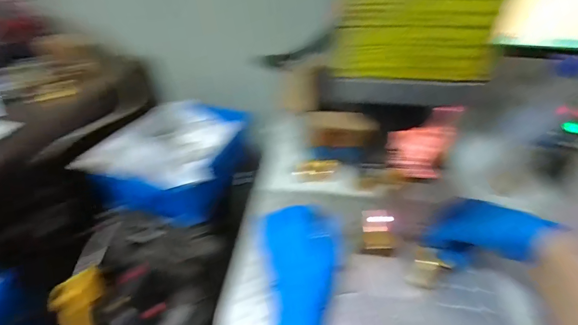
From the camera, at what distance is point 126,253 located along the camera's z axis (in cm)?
72.8

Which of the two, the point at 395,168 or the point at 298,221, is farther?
the point at 395,168

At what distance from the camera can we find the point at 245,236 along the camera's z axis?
0.442 metres

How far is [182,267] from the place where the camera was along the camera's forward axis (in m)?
0.724

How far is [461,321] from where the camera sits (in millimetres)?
379

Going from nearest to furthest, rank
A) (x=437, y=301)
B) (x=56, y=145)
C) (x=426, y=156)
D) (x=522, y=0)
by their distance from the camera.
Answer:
(x=437, y=301)
(x=426, y=156)
(x=56, y=145)
(x=522, y=0)

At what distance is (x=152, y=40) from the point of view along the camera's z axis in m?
1.002

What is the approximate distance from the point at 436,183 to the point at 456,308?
0.211 meters

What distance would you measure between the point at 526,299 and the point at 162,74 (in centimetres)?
104.4

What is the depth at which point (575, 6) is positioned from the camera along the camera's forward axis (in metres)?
0.688

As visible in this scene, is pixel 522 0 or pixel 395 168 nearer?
pixel 395 168

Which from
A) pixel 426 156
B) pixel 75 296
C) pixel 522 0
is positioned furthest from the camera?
pixel 522 0

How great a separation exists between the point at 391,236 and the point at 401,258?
0.100 feet

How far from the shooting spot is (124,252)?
2.381ft

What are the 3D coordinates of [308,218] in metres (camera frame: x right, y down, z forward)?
(0.026, 0.074, 0.417)

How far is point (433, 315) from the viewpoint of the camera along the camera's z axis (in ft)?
1.273

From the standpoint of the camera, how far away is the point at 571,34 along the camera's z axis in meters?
0.724

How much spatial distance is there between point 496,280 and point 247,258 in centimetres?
31.9

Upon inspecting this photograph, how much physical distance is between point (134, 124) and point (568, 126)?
0.907 m

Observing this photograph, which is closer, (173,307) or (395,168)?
(395,168)

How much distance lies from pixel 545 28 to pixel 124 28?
1.199 meters

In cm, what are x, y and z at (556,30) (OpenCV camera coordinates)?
(65.6, -32.3, 76.9)

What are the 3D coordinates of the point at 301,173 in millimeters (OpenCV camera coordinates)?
(23, 20, 556)
